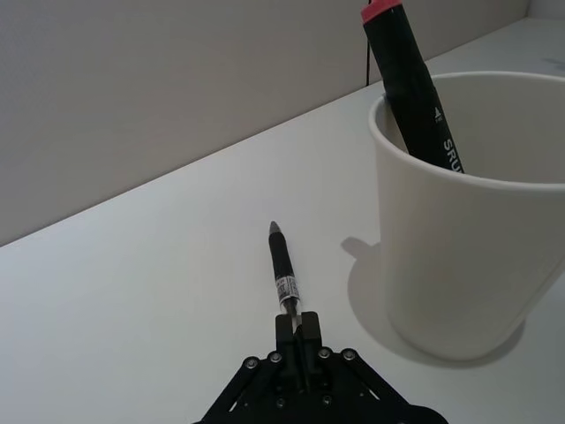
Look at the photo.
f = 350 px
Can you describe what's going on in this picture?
A black gripper reaches in from the bottom edge over a white surface, with its tips at the end of a black and silver pen. To the right stands a white cup with a thick dark marker leaning inside it. A plain pale wall runs along the back.

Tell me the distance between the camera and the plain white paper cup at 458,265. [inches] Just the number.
5

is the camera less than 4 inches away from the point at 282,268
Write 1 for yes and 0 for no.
0

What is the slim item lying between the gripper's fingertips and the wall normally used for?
It looks like a pen, which is normally used for writing.

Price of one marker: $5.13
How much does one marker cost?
$5.13

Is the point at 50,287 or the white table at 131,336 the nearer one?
white table at 131,336

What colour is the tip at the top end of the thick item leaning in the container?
Pinkish red

